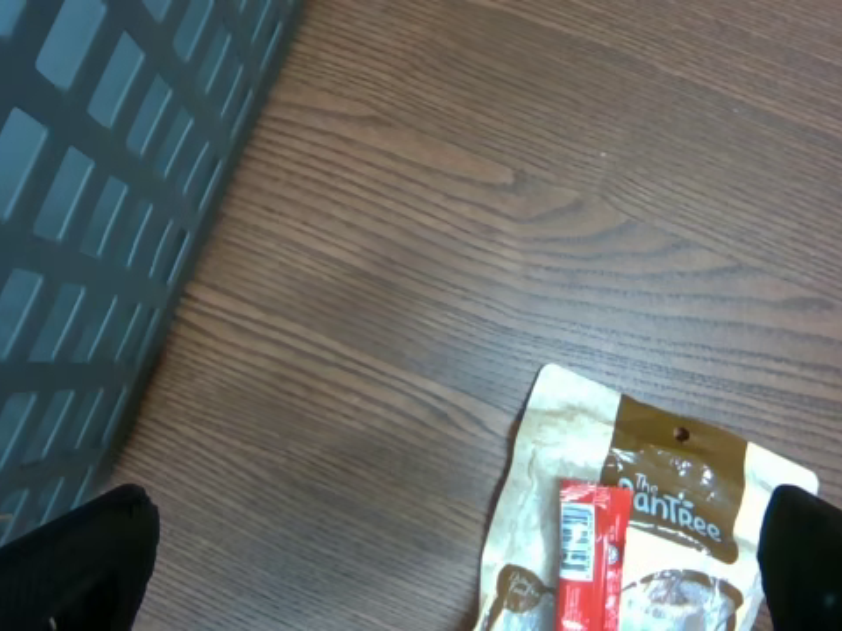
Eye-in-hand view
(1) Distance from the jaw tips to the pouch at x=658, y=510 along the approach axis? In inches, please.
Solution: 5.1 inches.
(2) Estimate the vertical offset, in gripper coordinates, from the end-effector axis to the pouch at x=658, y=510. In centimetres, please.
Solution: Down 12.7 centimetres.
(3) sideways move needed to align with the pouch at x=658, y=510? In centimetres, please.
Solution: Right 9.9 centimetres.
